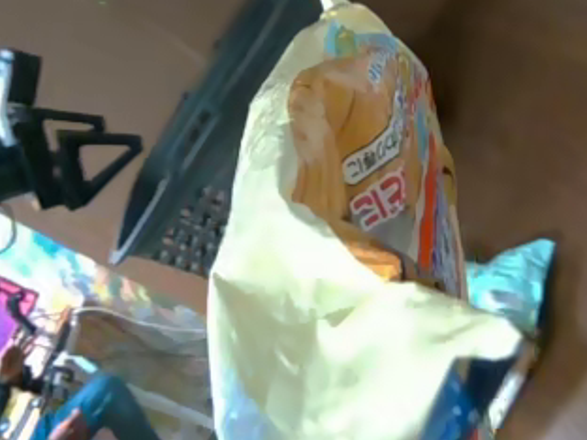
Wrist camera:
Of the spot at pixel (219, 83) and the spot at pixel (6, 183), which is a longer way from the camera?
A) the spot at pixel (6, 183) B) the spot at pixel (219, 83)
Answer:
B
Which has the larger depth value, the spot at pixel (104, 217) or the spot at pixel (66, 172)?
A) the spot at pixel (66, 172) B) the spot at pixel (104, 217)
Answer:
B
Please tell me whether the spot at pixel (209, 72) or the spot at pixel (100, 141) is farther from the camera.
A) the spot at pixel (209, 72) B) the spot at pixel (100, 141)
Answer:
A
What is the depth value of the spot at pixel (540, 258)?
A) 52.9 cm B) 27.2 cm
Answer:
A
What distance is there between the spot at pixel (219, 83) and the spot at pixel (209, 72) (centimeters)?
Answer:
2.2 cm.
